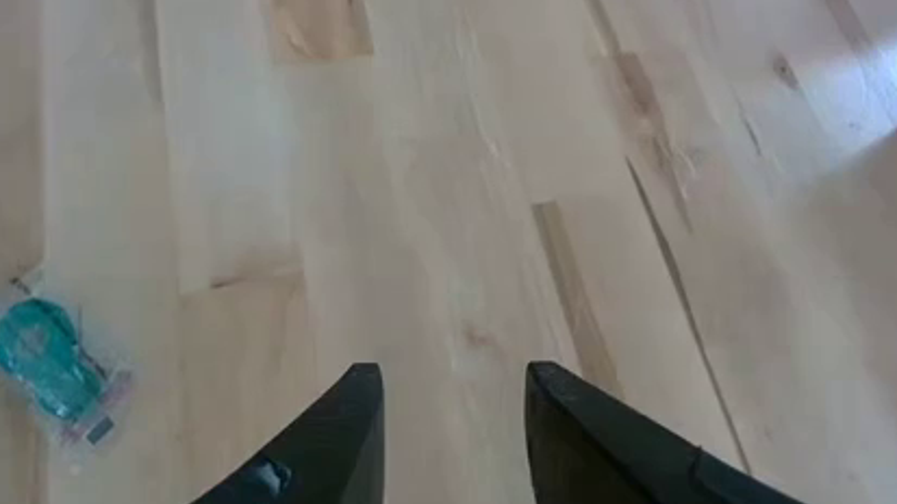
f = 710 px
narrower than 1 cm, the teal candy at column 40, row 357? Write 1 for yes and 0 for no.
0
depth of the teal candy at column 40, row 357
22.4 cm
Need the teal candy at column 40, row 357's length.
4.1 cm
